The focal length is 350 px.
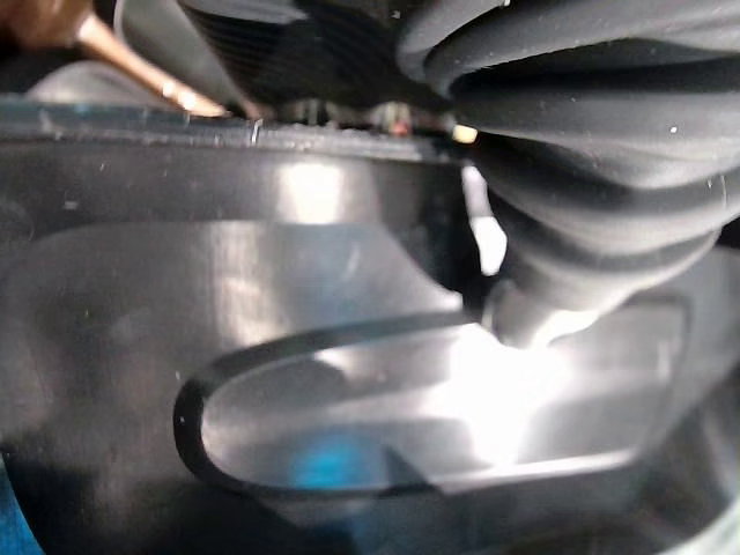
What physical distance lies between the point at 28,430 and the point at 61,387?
0.01 meters

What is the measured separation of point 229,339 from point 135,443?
3.5 cm

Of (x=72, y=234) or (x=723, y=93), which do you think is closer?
(x=723, y=93)

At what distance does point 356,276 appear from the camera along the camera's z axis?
10.0 centimetres

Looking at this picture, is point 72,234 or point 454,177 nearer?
point 72,234

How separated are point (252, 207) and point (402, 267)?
44 mm

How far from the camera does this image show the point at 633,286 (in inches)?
2.64

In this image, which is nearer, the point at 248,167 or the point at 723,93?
the point at 723,93

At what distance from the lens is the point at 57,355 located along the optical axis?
78mm

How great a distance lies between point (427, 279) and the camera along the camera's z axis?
0.350 feet

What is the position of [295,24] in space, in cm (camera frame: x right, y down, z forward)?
(-1.6, -4.9, 6.4)

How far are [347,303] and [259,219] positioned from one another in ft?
0.11

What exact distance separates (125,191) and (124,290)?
0.073 feet

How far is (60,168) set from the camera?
2.71 inches

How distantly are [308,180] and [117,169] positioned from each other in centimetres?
4.0

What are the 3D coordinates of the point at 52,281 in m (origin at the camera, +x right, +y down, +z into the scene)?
(-0.071, -0.001, 0.074)

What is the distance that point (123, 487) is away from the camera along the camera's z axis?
0.296 ft

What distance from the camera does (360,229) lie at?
0.316ft

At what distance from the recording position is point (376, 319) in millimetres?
106

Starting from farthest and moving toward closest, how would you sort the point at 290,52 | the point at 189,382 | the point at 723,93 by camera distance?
1. the point at 189,382
2. the point at 290,52
3. the point at 723,93

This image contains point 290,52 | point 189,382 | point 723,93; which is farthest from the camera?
point 189,382

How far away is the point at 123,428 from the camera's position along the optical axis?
3.42 inches

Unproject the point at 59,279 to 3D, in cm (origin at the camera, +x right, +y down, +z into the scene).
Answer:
(-6.9, -0.2, 7.5)
